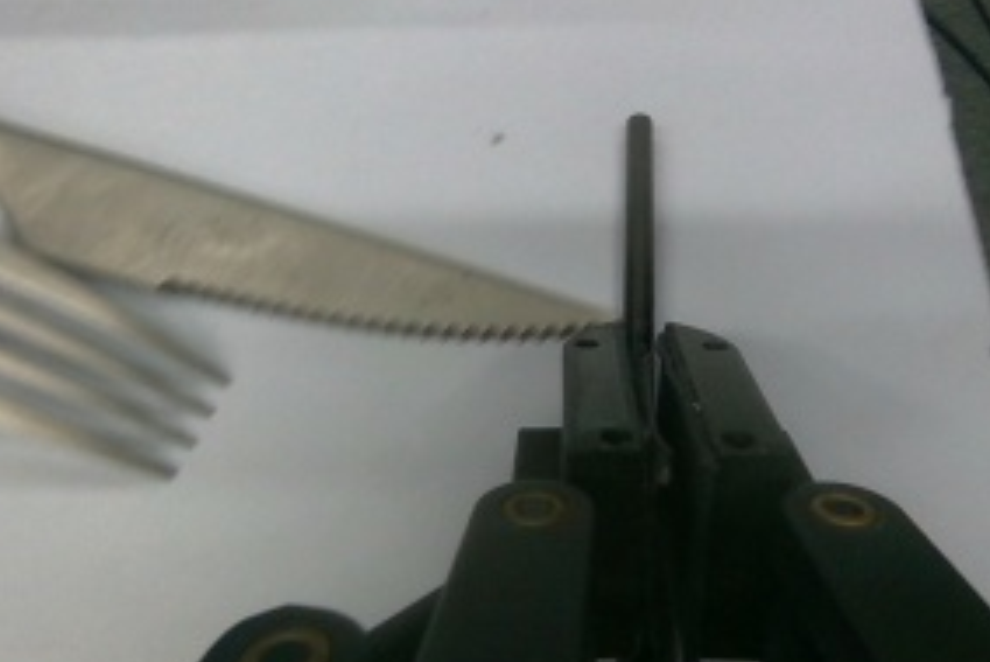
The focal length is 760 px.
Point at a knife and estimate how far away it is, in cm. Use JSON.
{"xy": [124, 218], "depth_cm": 12.5}
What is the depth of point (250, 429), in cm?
11.5
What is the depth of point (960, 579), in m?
0.06
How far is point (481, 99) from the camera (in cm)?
13.6
